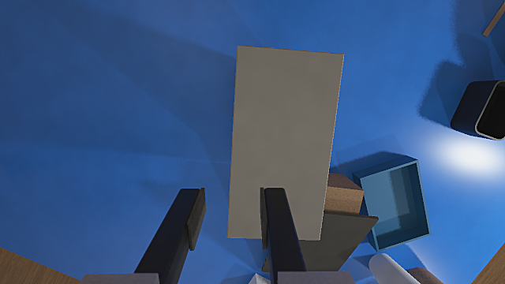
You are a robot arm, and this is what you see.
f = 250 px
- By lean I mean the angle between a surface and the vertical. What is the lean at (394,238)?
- about 1°
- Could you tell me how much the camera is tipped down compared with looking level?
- about 78°
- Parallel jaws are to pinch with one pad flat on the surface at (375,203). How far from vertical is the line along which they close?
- about 0°
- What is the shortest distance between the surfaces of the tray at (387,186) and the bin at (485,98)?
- about 98 millimetres
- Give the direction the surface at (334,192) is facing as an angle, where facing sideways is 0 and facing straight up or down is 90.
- about 90°
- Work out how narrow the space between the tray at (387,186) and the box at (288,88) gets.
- about 147 millimetres
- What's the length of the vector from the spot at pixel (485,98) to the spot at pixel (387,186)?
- about 218 millimetres
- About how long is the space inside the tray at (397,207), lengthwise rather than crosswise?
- about 150 millimetres
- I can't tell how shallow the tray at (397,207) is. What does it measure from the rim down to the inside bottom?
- about 28 millimetres
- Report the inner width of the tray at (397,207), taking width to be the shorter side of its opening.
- about 102 millimetres
